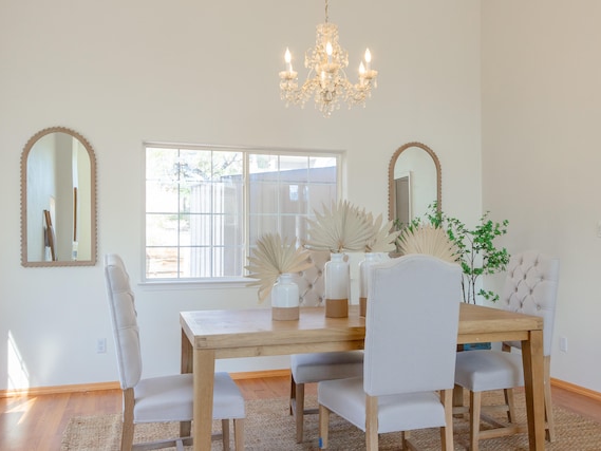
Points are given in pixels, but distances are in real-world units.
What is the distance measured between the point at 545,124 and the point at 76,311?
3916 millimetres

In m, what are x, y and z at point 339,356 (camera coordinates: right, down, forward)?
(0.22, 0.75, 3.27)

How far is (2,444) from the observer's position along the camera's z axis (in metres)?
3.20

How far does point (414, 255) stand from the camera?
2.32 metres

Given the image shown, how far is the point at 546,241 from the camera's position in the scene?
14.7ft

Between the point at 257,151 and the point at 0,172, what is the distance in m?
1.92

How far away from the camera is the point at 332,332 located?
2.47 metres

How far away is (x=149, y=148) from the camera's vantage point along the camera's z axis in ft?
15.0

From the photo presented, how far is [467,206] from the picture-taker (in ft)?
17.3

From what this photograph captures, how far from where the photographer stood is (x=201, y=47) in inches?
180

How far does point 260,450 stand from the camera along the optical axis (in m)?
3.06

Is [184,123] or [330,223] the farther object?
[184,123]

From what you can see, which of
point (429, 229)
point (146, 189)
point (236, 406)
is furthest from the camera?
point (146, 189)

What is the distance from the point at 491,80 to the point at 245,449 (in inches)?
152

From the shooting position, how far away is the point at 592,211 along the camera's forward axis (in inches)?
159

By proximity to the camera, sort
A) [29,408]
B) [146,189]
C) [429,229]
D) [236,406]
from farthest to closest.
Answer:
1. [146,189]
2. [29,408]
3. [429,229]
4. [236,406]

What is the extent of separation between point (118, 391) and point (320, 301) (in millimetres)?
1770

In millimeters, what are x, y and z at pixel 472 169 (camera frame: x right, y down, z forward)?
(1610, -523, 5289)

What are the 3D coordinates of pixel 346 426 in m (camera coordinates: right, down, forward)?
(0.28, 1.20, 3.39)

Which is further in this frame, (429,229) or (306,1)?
(306,1)

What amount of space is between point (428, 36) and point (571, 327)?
2.80 metres

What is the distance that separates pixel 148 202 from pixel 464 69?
3.09 meters
